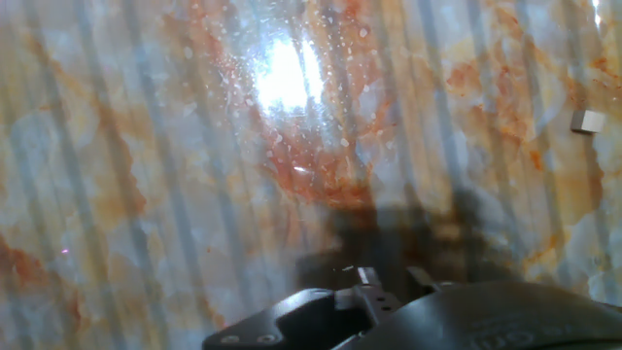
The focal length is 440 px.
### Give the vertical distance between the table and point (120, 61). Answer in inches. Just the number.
0

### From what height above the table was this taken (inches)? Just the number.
17

